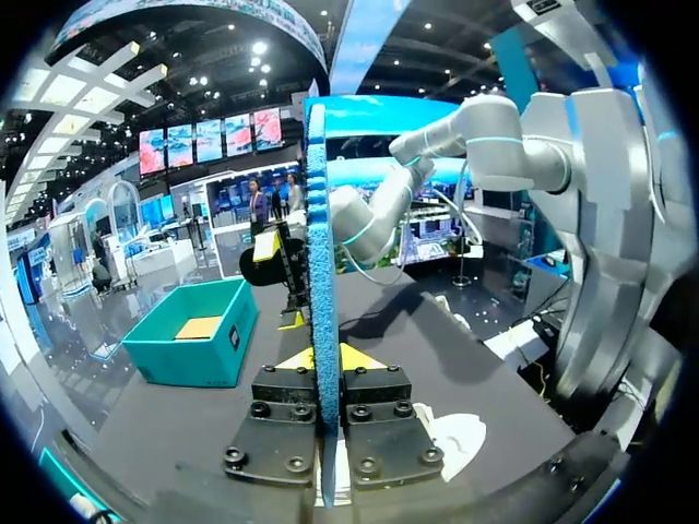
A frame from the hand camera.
Please tell me the depth of the surface at column 387, row 216 as seen from the camera. Answer in centimetres. Format: JSON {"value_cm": 50.8}
Please tell me the depth of the surface at column 241, row 367 as seen from the camera. Answer in centimetres. Format: JSON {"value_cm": 50.0}
Please tell me the depth of the insole @ column 319, row 250 as seen from the camera. Answer in centimetres. Format: JSON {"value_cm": 7.4}
Please tell me the depth of the teal box @ column 191, row 332 as seen from the camera. Answer in centimetres. Format: JSON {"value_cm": 63.6}
Please tell me the depth of the surface at column 422, row 86 as seen from the camera. Answer in centimetres. Format: JSON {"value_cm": 465.1}
Please tell me the depth of the surface at column 409, row 138 as seen from the camera. Answer in centimetres. Format: JSON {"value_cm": 56.7}
how far away is the surface at column 303, row 409 from the camera in this shot
Answer in centimetres. Format: JSON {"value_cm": 6.5}
